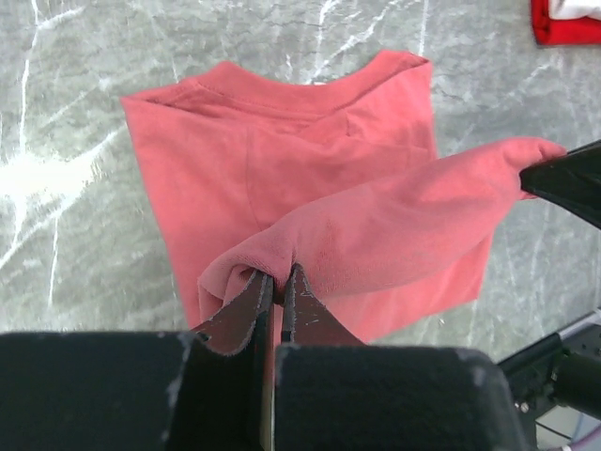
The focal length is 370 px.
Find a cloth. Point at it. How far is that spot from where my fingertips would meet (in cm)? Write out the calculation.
Where the fingertips would meet: at (284, 271), depth ≈ 14.9 cm
Cloth: at (268, 174), depth ≈ 27.8 cm
Forward = object depth − fingertip depth = 27.8 − 14.9 = 12.9 cm
Right of the fingertips ≈ -1.7 cm
Down from the fingertips ≈ -5.8 cm
Distance = √(forward² + right² + down²) = √(12.9² + (-1.7)² + (-5.8)²) = 14.2 cm
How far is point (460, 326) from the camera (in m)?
0.382
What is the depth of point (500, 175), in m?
0.230
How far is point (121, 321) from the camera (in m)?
0.245
